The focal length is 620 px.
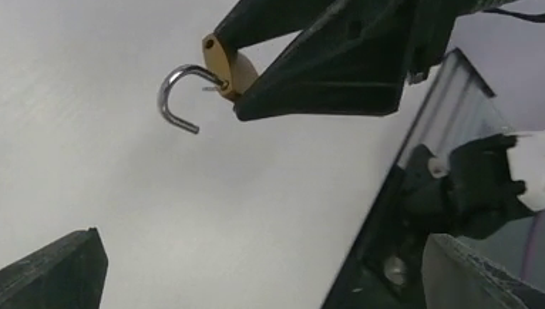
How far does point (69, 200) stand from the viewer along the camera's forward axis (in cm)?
45.7

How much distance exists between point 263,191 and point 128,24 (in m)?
0.191

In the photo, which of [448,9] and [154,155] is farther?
[154,155]

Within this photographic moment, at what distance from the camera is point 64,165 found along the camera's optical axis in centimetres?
46.4

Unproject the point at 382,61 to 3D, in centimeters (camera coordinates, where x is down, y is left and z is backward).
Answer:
(-4.1, -4.9, -27.6)

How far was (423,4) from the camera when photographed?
252 millimetres

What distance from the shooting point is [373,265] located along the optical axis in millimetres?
620

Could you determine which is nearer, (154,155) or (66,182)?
(66,182)

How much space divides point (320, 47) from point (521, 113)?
0.713 metres

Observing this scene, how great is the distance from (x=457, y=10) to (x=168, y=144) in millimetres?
320

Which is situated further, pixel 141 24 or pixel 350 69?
pixel 141 24

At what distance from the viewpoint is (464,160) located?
1.943ft

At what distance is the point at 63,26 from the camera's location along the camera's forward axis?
505mm

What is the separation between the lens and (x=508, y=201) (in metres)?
0.551

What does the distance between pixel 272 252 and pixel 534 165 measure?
0.806ft

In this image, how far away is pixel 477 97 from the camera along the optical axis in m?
0.878

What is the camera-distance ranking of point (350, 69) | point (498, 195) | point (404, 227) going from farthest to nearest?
point (404, 227)
point (498, 195)
point (350, 69)

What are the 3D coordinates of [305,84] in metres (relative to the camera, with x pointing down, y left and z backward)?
(-0.032, -0.015, -0.285)

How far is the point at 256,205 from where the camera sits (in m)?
0.563

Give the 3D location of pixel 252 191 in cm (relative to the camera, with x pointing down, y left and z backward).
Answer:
(3.4, 1.8, -56.5)

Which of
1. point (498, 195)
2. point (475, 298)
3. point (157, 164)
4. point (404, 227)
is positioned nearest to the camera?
point (475, 298)

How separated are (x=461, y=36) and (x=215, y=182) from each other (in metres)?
0.492

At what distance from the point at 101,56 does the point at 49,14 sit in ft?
0.168
